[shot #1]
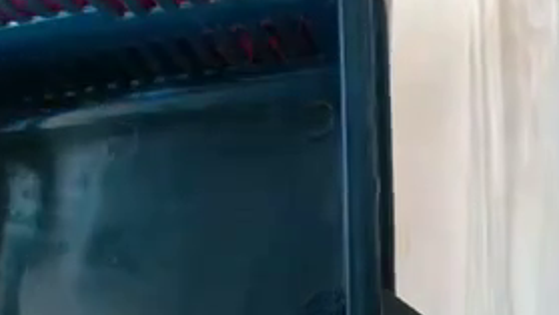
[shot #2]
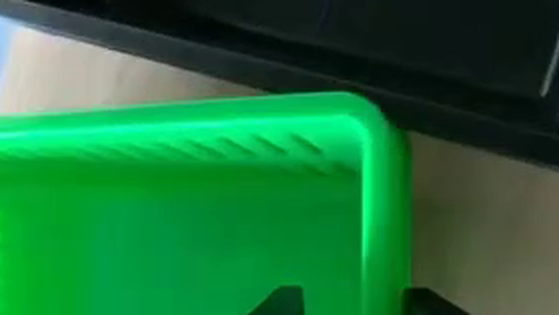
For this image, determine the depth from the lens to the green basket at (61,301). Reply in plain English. The camera depth at the green basket at (61,301) is 205mm.
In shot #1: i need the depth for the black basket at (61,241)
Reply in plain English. Looking through the camera, the black basket at (61,241) is about 183mm away.
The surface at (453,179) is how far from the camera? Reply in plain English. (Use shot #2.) Measured from the camera, the surface at (453,179) is 166mm away.
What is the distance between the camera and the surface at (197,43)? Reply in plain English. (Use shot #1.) The surface at (197,43) has a depth from the camera of 164mm.
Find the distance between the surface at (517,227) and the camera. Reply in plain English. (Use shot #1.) The estimated depth of the surface at (517,227) from the camera is 322mm.
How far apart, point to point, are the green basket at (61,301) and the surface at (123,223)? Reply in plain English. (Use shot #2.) The actual distance between the green basket at (61,301) and the surface at (123,223) is close to 34mm.
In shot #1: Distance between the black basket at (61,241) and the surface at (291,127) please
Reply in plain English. The segment joining the black basket at (61,241) and the surface at (291,127) has a length of 73mm.
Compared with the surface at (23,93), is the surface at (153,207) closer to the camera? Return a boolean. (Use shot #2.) true
